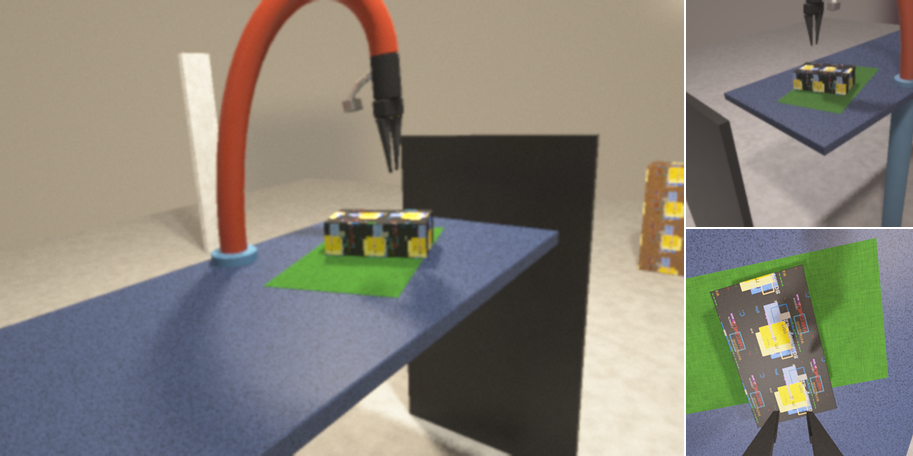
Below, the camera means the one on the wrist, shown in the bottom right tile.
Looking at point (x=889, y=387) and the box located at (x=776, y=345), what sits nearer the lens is the box located at (x=776, y=345).
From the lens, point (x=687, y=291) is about 245 millimeters away.
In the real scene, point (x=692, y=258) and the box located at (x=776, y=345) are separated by 197 millimeters, point to point.
